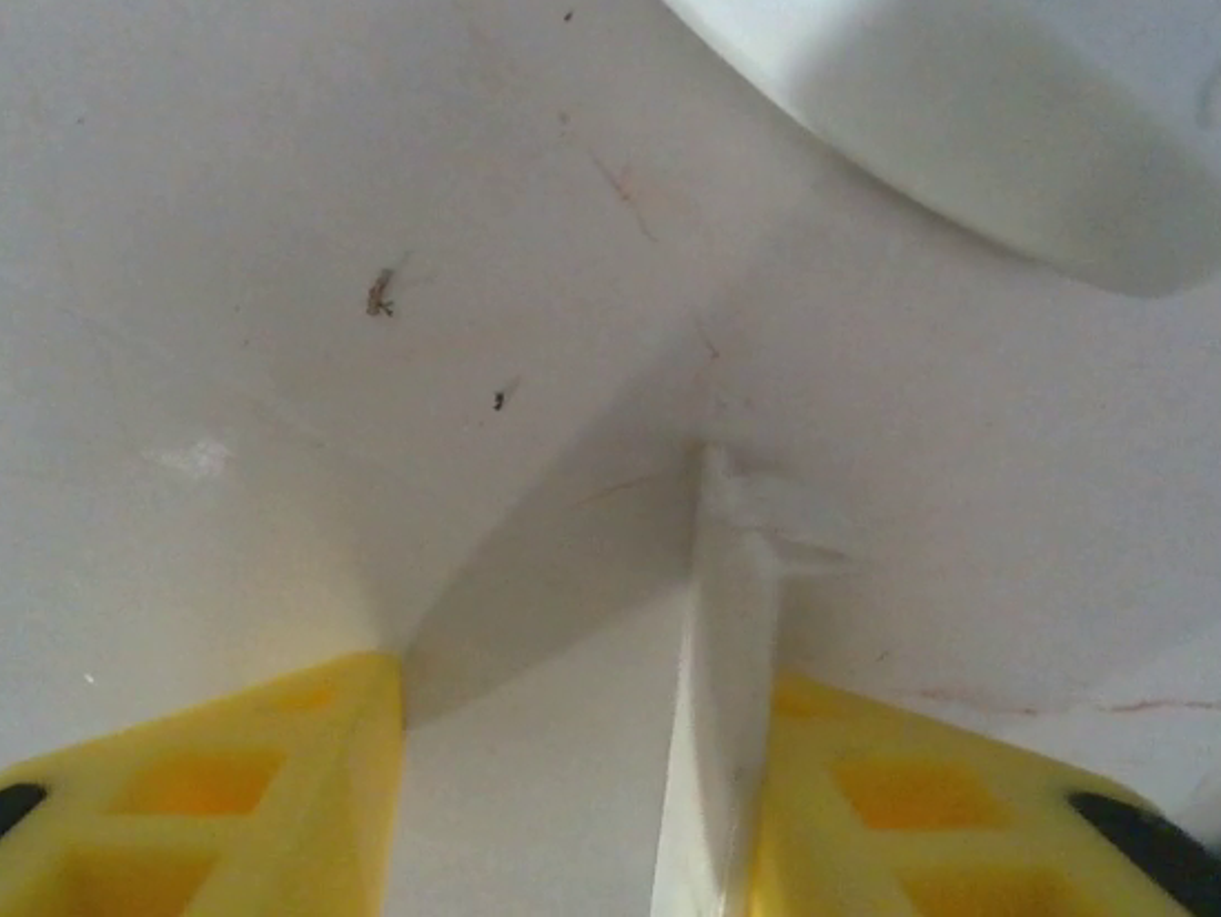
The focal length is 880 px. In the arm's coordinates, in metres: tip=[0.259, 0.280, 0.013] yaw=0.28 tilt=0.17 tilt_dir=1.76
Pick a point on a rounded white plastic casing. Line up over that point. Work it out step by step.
Rounded white plastic casing: pixel (944, 76)
Going straight down, the gripper lands at: (552, 696)
Gap right in the image ≈ 0.025 m
Gap up in the image ≈ 0.062 m
Image right, in the arm's axes = (cos(yaw), sin(yaw)) = (cos(0.28), sin(0.28)) = (0.961, 0.276)
Image up, in the arm's axes = (-sin(yaw), cos(yaw)) = (-0.276, 0.961)
Move = gap right × image right + gap up × image up = 0.025 × (0.961, 0.276) + 0.062 × (-0.276, 0.961) = (0.007, 0.066) m
New position = tip + move = (0.259, 0.280) + (0.007, 0.066) = (0.266, 0.346) m
Distance to move = √(0.007² + 0.066²) = 0.066 m
Lined up already (within 0.02 m)? 0.066 ≥ 0.02, so no
